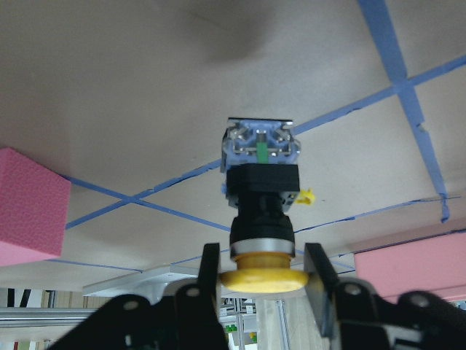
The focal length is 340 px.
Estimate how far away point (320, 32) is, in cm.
15.9
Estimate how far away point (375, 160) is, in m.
0.290
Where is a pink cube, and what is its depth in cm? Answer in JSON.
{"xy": [34, 193], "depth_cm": 22.7}
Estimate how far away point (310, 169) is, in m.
0.294
